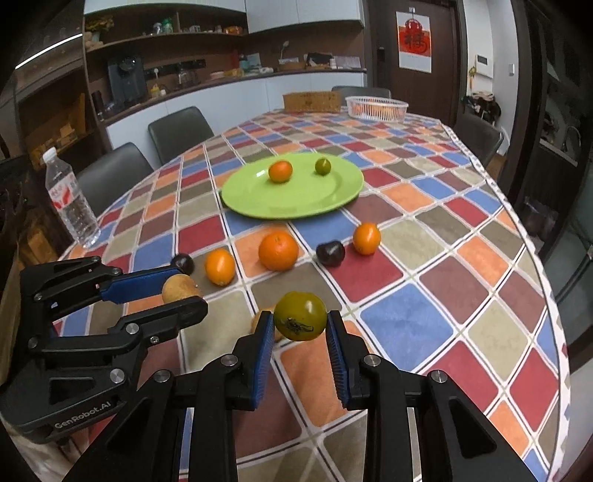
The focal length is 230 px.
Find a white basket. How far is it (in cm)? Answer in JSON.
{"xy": [363, 108], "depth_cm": 73.1}
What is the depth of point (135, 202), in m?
0.42
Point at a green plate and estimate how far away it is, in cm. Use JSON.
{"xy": [250, 193], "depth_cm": 34.8}
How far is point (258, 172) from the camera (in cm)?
38.9
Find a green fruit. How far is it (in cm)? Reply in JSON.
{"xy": [299, 313], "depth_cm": 11.3}
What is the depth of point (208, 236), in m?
0.29
